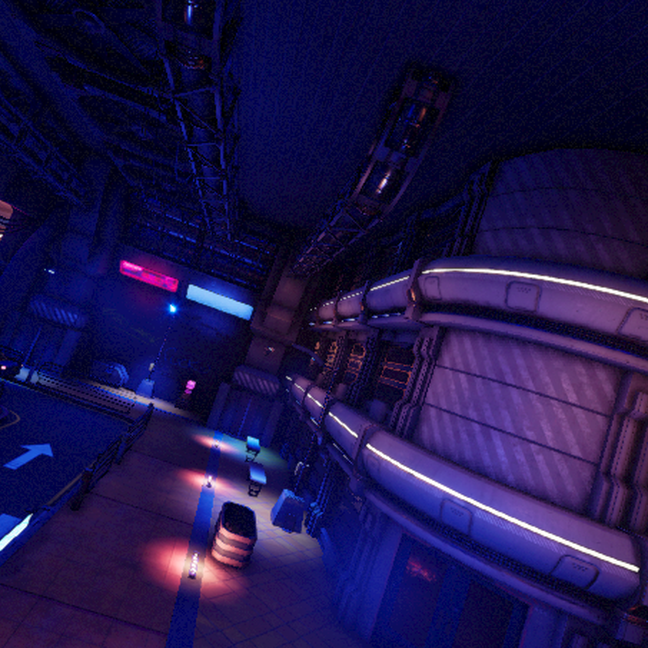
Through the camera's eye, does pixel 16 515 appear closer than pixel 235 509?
Yes

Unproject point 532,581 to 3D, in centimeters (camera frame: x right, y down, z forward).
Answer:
(383, 476, 919)

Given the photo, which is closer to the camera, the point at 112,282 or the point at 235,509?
the point at 235,509

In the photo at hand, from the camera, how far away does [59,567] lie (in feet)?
30.6

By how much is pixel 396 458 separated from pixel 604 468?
4016 millimetres

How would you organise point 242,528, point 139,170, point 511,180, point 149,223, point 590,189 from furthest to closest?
point 149,223, point 139,170, point 242,528, point 511,180, point 590,189

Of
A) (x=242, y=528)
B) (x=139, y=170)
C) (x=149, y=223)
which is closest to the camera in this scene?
(x=242, y=528)

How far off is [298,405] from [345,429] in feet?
36.6

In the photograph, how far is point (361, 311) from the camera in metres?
17.5

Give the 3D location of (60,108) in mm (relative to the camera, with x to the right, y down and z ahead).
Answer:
(-11914, -9773, 19172)

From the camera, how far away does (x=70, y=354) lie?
25.7m

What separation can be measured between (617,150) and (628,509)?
755cm

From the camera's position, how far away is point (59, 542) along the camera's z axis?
1015cm

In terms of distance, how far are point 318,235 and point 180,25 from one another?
1051 cm

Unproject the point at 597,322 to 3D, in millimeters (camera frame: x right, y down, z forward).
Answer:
(5251, -68, 9429)

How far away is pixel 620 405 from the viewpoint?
386 inches

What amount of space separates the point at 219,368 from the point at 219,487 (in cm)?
1383

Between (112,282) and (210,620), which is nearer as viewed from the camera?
(210,620)

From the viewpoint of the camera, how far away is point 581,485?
32.3ft

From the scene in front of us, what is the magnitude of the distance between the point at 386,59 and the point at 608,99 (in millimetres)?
4577

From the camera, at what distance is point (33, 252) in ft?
84.9

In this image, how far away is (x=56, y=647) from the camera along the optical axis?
7.40m

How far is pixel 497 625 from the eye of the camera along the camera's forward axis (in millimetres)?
10153
